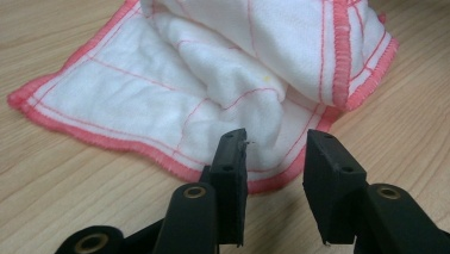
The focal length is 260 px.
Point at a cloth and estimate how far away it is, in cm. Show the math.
Position in the image: (195, 68)
Opposite edges: (10, 96), (367, 96)
Size in the image = 367 - 10 = 357 px
Physical size: about 18.3 cm
Depth = focal length * physical size / size in the image = 260 * 18.3 / 357 = 13.3 cm
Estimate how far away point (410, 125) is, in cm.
13.8
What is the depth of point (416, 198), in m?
0.12
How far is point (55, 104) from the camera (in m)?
0.14
